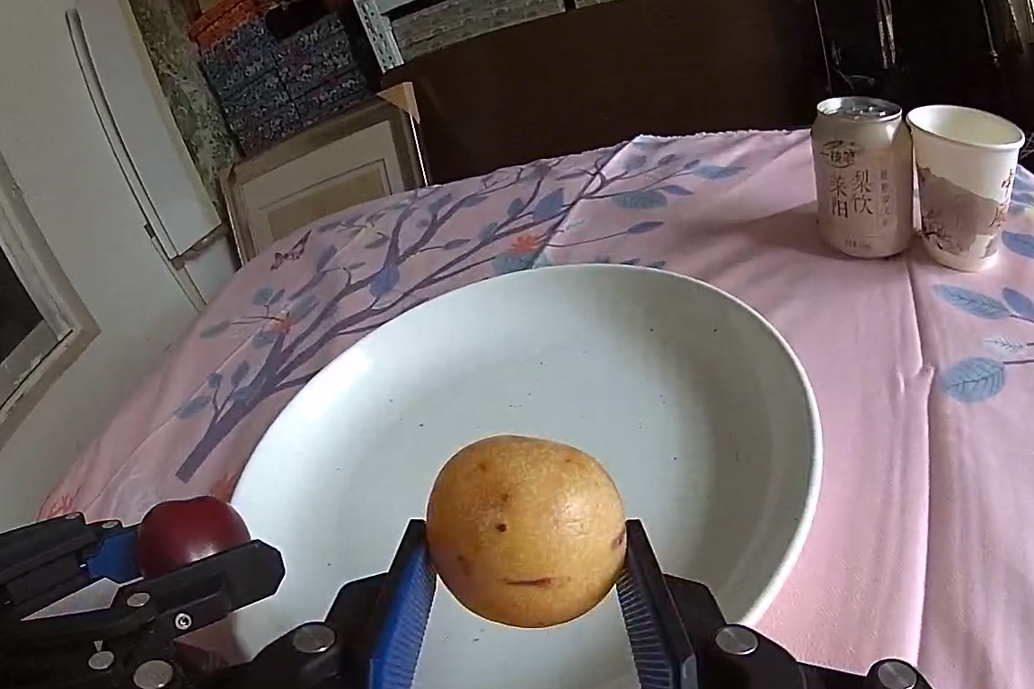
### Would a depth camera at this viewpoint give the yellow fruit @ (525, 519) a lesser depth reading than the paper cup?
A: yes
B: no
A

### If the photo were rotated a quarter turn counterclockwise, would the paper cup end up nearer the top or bottom?
A: bottom
B: top
B

### After turning this image a quarter turn counterclockwise, is the paper cup below or above the yellow fruit @ (525, 519)?
A: above
B: below
A

### If you crop this photo from the bottom edge upward, is the yellow fruit @ (525, 519) the last of the two to be cut away, compared with the paper cup?
A: yes
B: no
B

### If a flash went off at the camera, which object would its light reach first, the paper cup or the yellow fruit @ (525, 519)?
A: the paper cup
B: the yellow fruit
B

